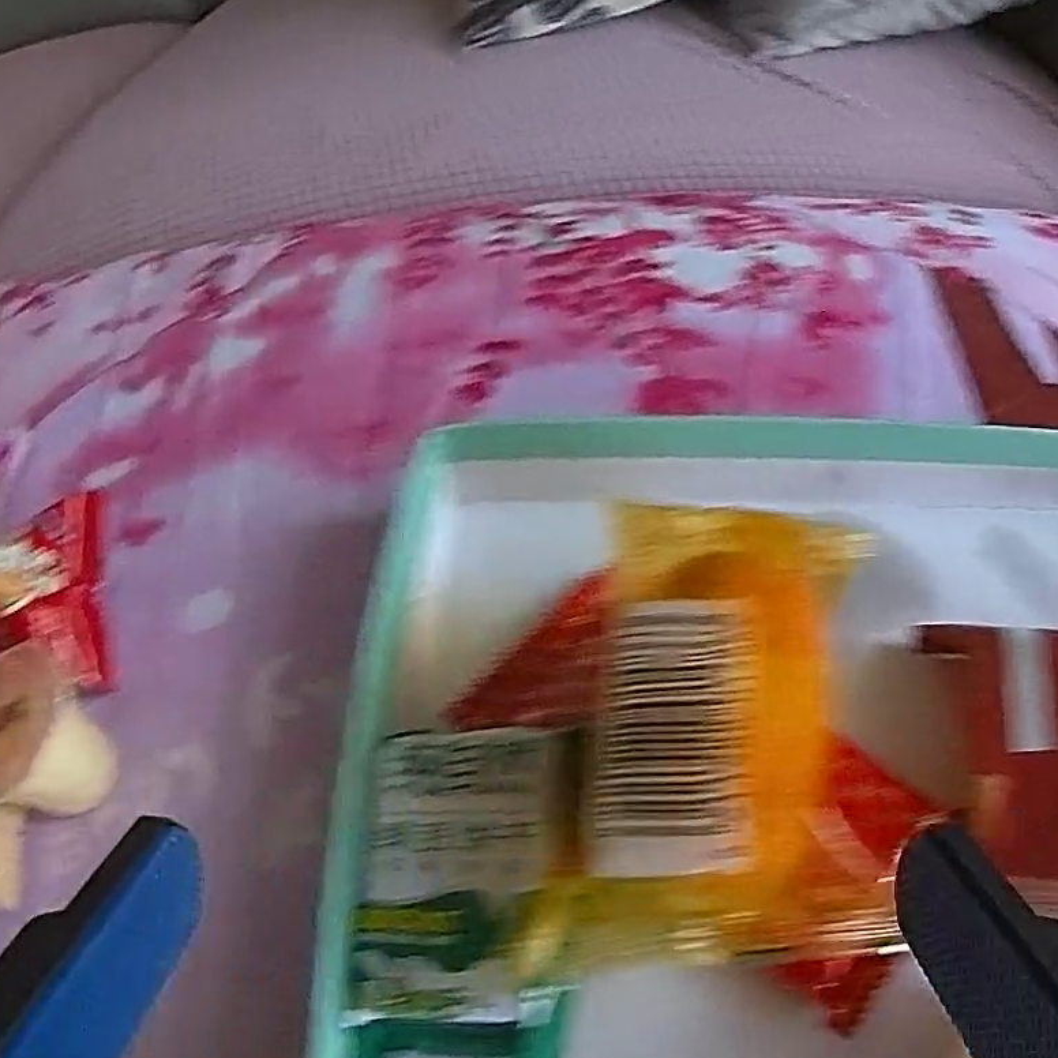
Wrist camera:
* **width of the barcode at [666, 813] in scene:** 2.4 centimetres.
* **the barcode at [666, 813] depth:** 12.8 centimetres.
